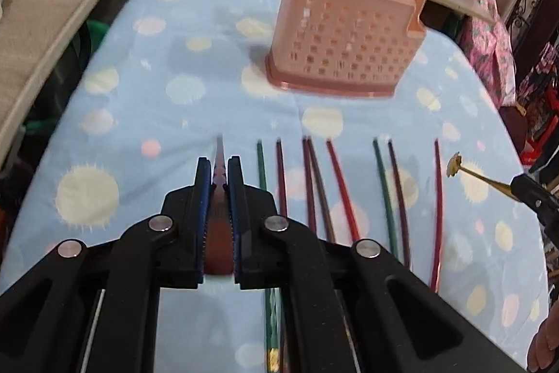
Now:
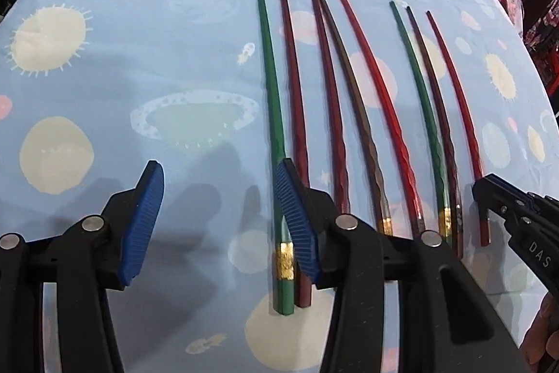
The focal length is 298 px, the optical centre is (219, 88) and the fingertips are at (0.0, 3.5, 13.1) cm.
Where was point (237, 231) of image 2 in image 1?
[241, 342]
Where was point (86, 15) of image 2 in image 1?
[117, 179]
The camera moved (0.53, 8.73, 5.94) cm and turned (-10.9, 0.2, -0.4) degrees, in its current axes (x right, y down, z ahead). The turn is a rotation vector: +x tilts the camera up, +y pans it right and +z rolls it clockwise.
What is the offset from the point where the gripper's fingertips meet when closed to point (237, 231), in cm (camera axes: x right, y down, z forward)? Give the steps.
Same point in image 1: (241, 342)
Lens distortion: too large to triangulate
Depth ≈ 13.9 cm
Right of the camera ≈ 1.0 cm
Down from the camera ≈ 7.3 cm
From the fingertips = (right, down, depth) − fingertips = (1.0, 7.3, 13.9) − (0.0, 3.5, 13.1) = (1.0, 3.8, 0.8) cm
If I closed now, would that point be between the fingertips? no
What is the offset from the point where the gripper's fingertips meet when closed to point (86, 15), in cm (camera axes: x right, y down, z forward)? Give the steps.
Same point in image 1: (117, 179)
Lens distortion: too large to triangulate
Depth ≈ 20.5 cm
Right of the camera ≈ -10.1 cm
Down from the camera ≈ -5.5 cm
From the fingertips = (right, down, depth) − fingertips = (-10.1, -5.5, 20.5) − (0.0, 3.5, 13.1) = (-10.1, -9.0, 7.4) cm
If I closed now, would that point be between the fingertips? no
